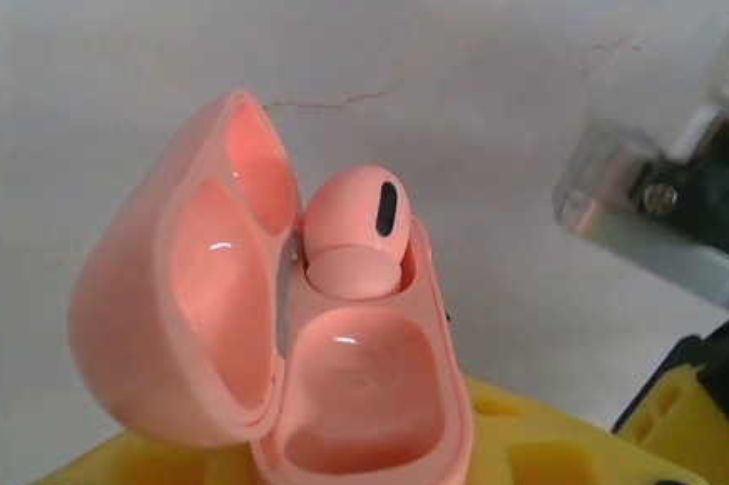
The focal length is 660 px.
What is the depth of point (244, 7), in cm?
30.2
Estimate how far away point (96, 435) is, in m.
0.182
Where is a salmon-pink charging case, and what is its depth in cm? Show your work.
Location: (356, 423)
Opposite edges: (121, 211), (465, 469)
Span in the image = sqrt((465 - 121)**2 + (469 - 211)**2) = 430 px
Actual span ~ 4.1 cm
Distance = focal length * actual span / span in the image = 660 * 4.1 / 430 = 6.3 cm
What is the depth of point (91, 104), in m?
0.239
